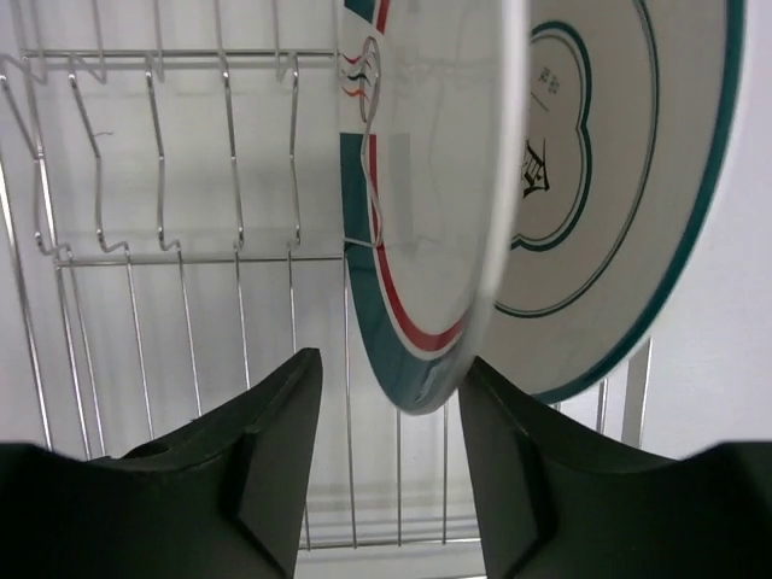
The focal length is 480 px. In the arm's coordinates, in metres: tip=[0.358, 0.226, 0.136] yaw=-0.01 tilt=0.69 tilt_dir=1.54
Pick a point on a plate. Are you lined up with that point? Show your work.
Plate: pixel (636, 77)
Spot straight below the gripper: (382, 290)
Offset right in the picture ≈ 0.068 m
Offset up in the picture ≈ 0.083 m
Picture right, in the arm's axes = (cos(yaw), sin(yaw)) = (cos(-0.01), sin(-0.01)) = (1.000, -0.010)
Picture up, in the arm's axes = (-sin(yaw), cos(yaw)) = (0.010, 1.000)
Move = offset right * picture right + offset up * picture up = 0.068 * (1.000, -0.010) + 0.083 * (0.010, 1.000) = (0.069, 0.082) m
New position = tip + move = (0.358, 0.226) + (0.069, 0.082) = (0.427, 0.308) m
Length of the move = sqrt(0.069^2 + 0.082^2) = 0.107 m
Lined up (within 0.02 m)? 0.107 >= 0.02, so no
